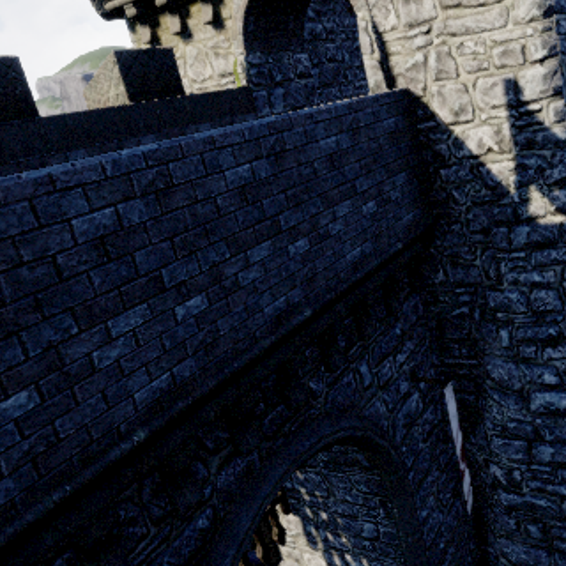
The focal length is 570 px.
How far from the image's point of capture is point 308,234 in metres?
7.73

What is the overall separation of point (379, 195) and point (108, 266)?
490 cm

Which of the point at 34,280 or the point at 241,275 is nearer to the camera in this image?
the point at 34,280

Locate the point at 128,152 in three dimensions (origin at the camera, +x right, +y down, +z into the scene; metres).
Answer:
(-1.41, -1.26, 5.73)

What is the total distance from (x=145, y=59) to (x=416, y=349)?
7535mm

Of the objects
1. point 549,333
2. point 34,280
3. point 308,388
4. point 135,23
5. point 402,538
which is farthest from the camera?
point 135,23

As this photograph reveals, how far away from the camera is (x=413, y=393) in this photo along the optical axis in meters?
10.9

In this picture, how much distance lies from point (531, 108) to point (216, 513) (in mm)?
7597

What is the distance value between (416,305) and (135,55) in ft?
23.1

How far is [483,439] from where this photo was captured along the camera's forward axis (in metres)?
11.3

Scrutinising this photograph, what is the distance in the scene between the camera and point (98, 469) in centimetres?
546

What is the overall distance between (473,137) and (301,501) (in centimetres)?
831

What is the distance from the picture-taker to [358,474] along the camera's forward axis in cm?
1102

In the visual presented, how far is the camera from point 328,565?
12.8 metres

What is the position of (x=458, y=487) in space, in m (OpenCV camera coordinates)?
(4.04, 4.60, 12.57)

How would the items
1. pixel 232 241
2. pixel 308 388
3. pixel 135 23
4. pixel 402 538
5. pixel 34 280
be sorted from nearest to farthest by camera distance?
pixel 34 280
pixel 232 241
pixel 308 388
pixel 402 538
pixel 135 23

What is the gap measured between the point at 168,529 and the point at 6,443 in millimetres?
2454

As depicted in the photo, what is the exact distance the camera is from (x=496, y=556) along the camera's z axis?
40.5 feet

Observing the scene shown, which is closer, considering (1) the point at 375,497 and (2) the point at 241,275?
(2) the point at 241,275

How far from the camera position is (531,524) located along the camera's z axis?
11.0m

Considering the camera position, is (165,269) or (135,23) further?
(135,23)

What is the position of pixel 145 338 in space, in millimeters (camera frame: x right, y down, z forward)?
(-1248, 520, 5875)

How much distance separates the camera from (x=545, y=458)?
10.2 meters
